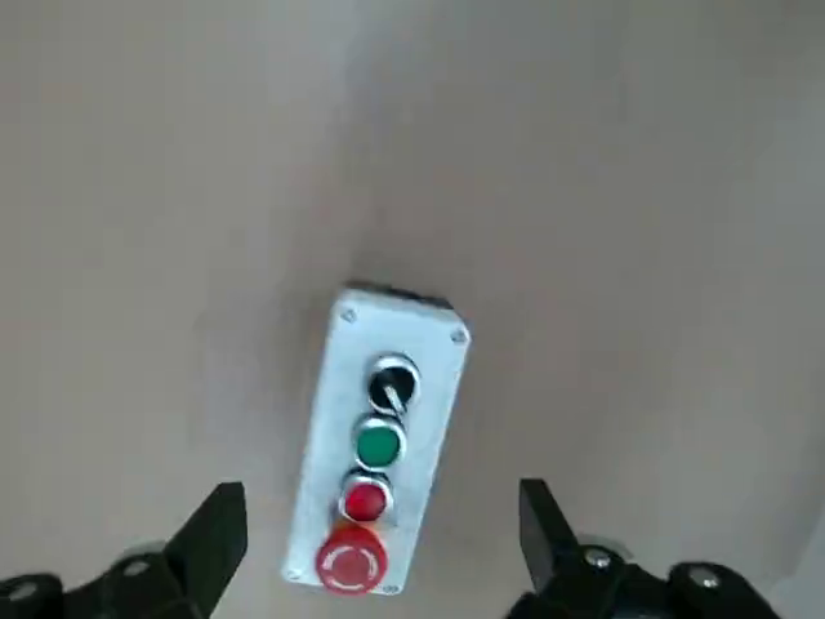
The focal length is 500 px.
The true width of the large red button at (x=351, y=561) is 38 mm.
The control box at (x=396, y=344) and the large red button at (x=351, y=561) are 115 mm apart.
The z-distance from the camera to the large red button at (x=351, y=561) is 257 mm.
